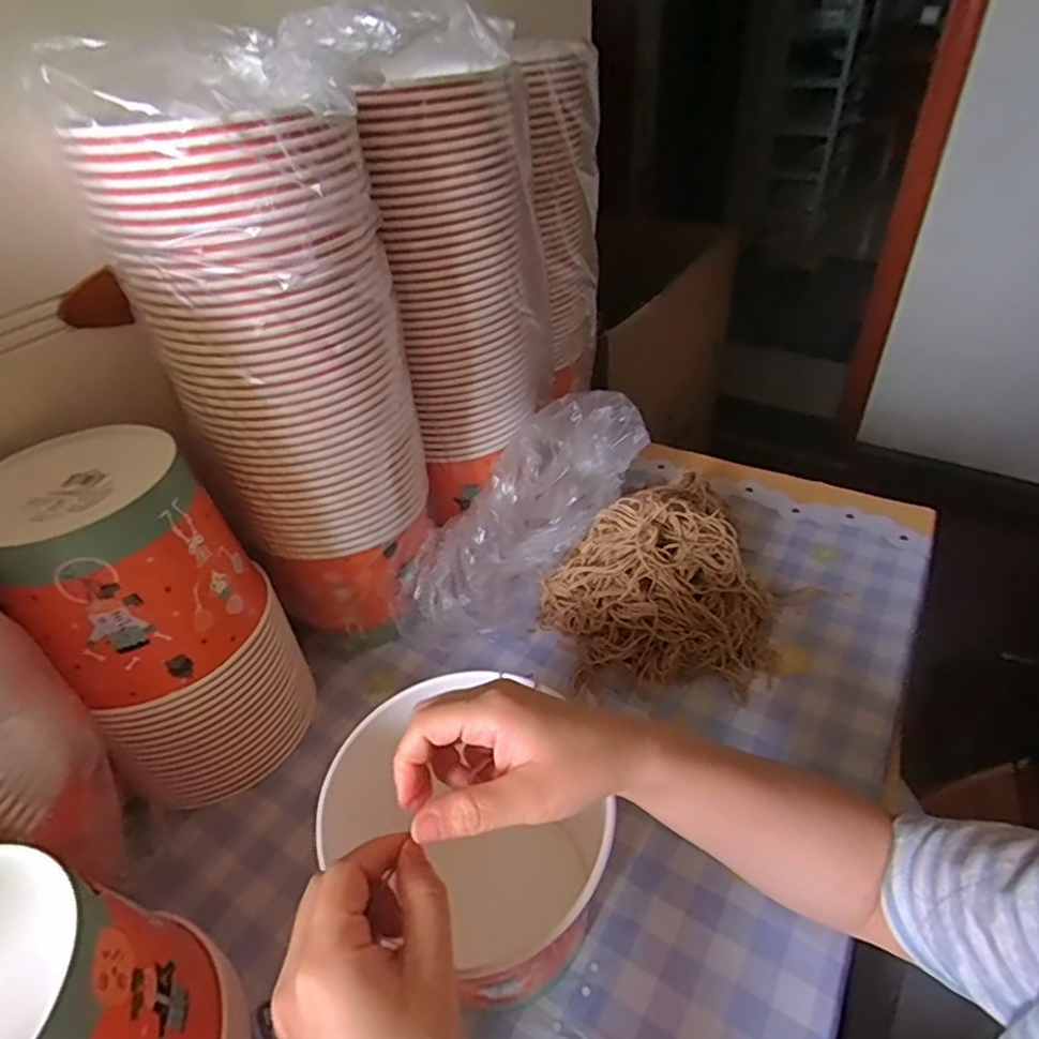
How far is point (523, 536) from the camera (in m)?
0.56
